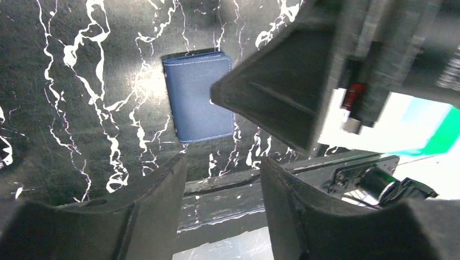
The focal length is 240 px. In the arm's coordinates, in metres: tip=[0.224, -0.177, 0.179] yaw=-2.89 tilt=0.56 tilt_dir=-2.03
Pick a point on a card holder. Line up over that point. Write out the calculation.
Card holder: pixel (203, 120)
Going straight down, the gripper lands at: (174, 93)
Gap right in the image ≈ 0.034 m
Gap up in the image ≈ -0.040 m
Image right, in the arm's axes = (cos(yaw), sin(yaw)) = (cos(-2.89), sin(-2.89)) = (-0.969, -0.249)
Image up, in the arm's axes = (-sin(yaw), cos(yaw)) = (0.249, -0.969)
Move = gap right * image right + gap up * image up = 0.034 * (-0.969, -0.249) + (-0.040) * (0.249, -0.969) = (-0.043, 0.030) m
Target = tip + move = (0.224, -0.177) + (-0.043, 0.030) = (0.181, -0.147) m
Distance to move = sqrt((-0.043)^2 + 0.030^2) = 0.052 m
Lined up to begin with (within 0.02 m)? 0.052 >= 0.02, so no
